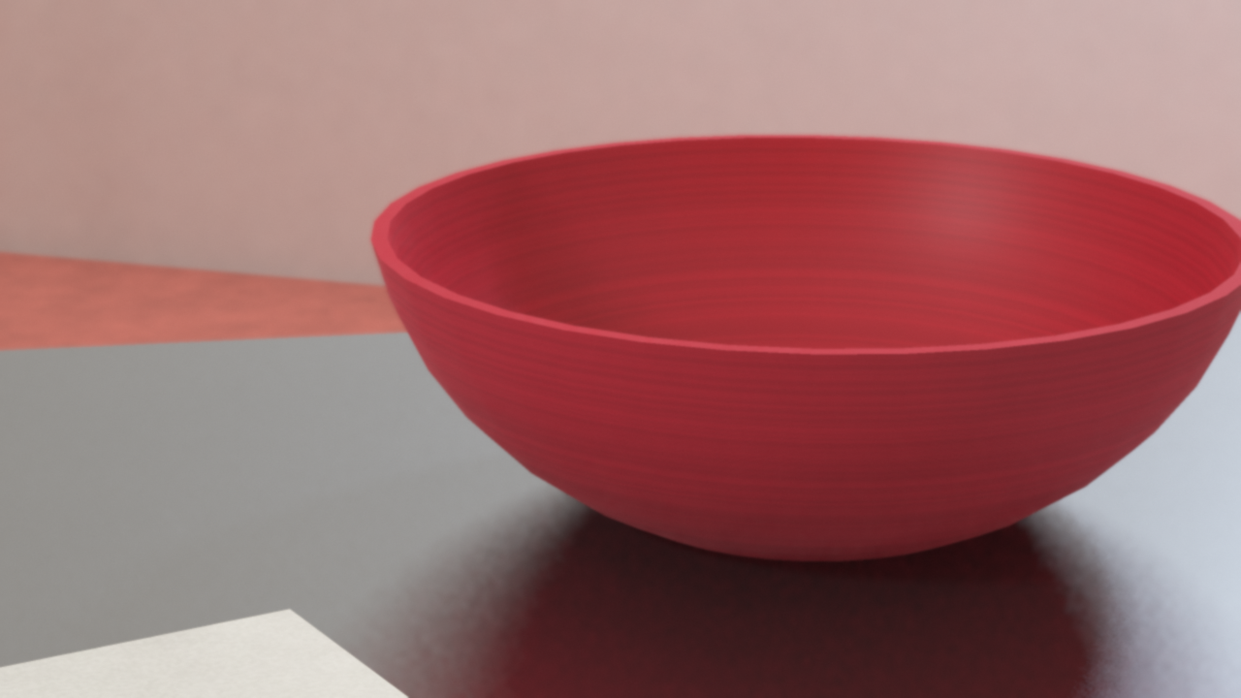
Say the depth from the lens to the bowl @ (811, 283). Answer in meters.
Roughly 0.62 m
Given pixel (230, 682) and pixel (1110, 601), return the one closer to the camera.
Pixel (230, 682)
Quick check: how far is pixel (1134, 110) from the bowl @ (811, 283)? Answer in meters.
Roughly 2.77 m
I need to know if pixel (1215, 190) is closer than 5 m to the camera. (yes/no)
Yes
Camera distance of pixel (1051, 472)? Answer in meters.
Roughly 0.51 m
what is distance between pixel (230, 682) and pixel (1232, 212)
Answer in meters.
Roughly 3.06 m
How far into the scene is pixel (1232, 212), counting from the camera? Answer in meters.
Roughly 3.33 m
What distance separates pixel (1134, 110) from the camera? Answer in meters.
Roughly 3.33 m
